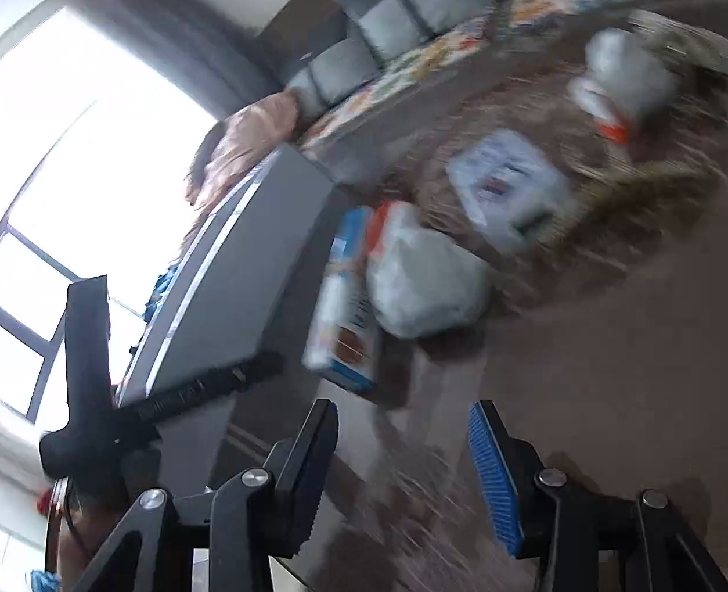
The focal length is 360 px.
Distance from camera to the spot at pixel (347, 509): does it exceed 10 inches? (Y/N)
N
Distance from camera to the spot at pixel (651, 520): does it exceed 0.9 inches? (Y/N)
Y
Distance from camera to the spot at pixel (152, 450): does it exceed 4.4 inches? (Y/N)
Y
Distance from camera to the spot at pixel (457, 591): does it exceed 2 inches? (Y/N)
Y
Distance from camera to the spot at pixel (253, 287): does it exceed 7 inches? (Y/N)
Y
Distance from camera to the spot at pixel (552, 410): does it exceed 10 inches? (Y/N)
N
